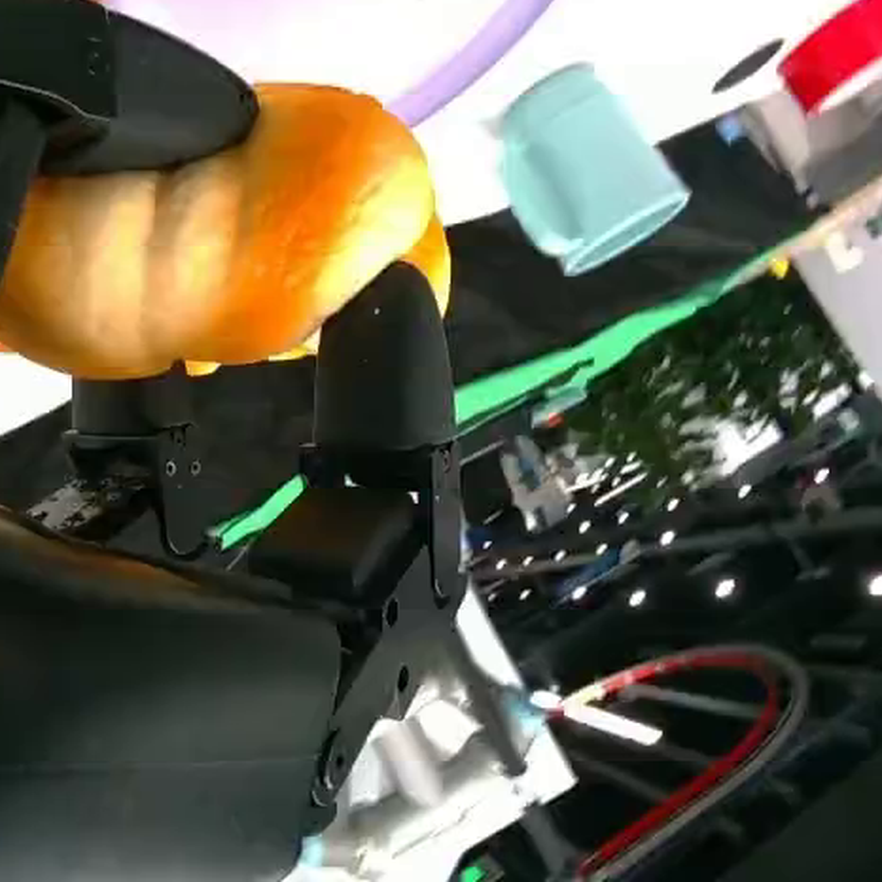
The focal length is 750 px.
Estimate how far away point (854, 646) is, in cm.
408.1
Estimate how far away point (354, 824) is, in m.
1.536
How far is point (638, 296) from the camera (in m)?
0.929
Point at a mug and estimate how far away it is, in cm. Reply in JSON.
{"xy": [589, 186], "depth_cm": 40.1}
